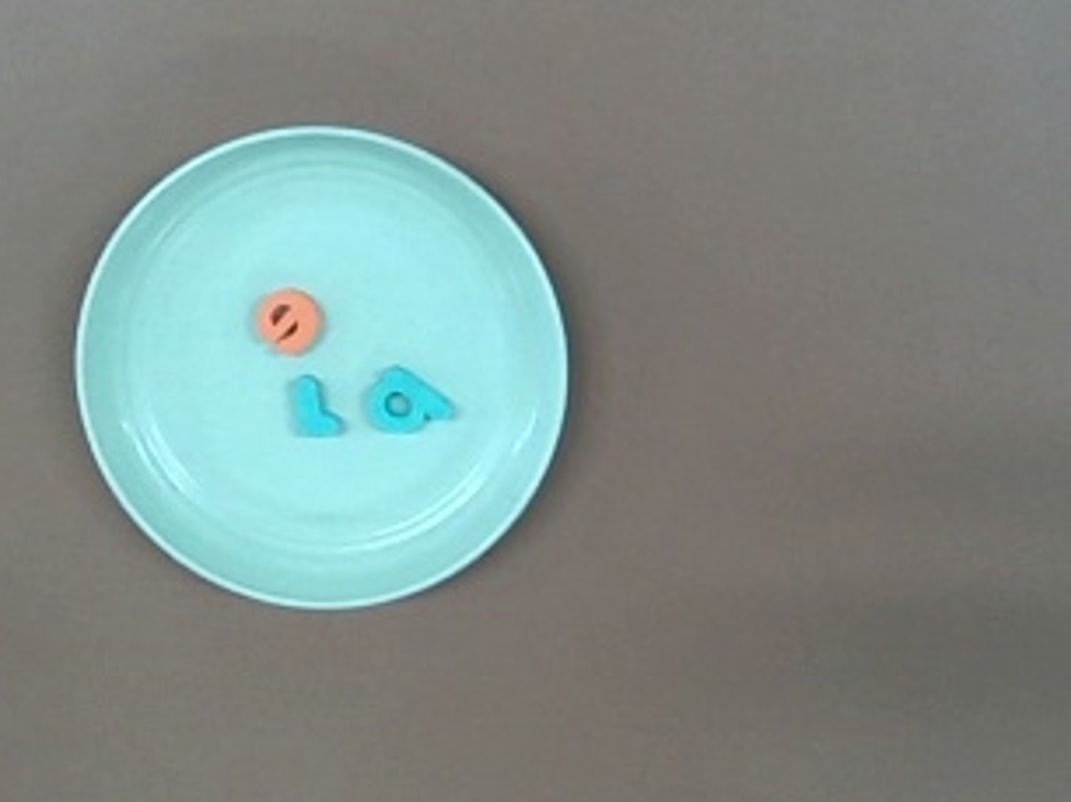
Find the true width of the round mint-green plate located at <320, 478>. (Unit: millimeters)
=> roughly 197 millimeters
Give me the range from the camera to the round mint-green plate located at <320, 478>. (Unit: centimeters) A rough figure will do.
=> Somewhere near 57 centimeters.
